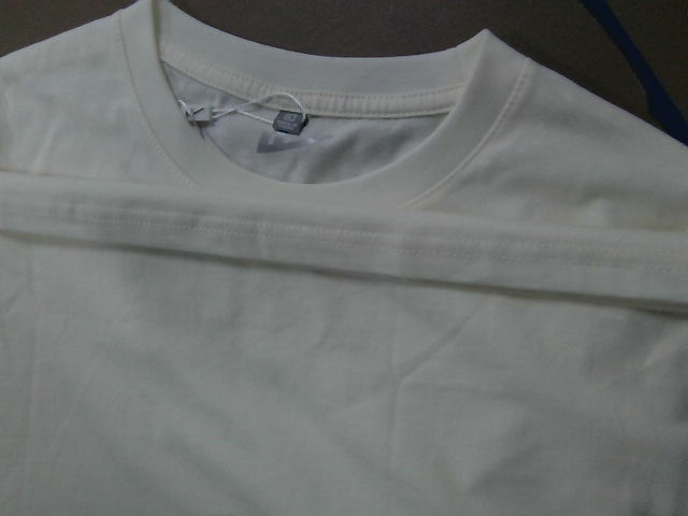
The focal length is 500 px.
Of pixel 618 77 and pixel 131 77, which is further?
pixel 131 77

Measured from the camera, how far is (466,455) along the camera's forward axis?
0.238 m

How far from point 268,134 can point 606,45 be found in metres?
0.158

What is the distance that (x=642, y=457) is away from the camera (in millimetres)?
222

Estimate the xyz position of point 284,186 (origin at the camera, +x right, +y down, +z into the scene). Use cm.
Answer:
(-3.1, -3.5, 25.0)

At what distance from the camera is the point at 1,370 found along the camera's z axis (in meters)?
0.299

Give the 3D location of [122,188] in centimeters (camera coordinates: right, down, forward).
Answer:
(-12.1, -3.7, 26.9)

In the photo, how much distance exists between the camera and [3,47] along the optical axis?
27.4cm

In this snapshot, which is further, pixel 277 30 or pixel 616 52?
pixel 277 30

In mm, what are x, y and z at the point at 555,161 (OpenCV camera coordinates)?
(94, -42, 222)

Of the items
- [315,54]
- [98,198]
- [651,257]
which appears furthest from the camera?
[98,198]

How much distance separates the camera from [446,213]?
0.233m

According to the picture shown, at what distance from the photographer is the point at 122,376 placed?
0.280 m

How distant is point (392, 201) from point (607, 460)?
0.154 meters

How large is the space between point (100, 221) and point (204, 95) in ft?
0.303

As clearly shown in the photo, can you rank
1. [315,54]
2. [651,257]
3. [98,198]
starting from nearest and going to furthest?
[651,257] < [315,54] < [98,198]

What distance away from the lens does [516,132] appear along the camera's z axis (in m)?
0.223

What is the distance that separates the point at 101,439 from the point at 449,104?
262mm

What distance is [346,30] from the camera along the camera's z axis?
237mm

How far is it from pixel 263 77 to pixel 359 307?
123mm

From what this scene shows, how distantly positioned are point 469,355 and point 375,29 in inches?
6.30

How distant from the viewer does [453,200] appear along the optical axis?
233 mm

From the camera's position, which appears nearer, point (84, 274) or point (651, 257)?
point (651, 257)
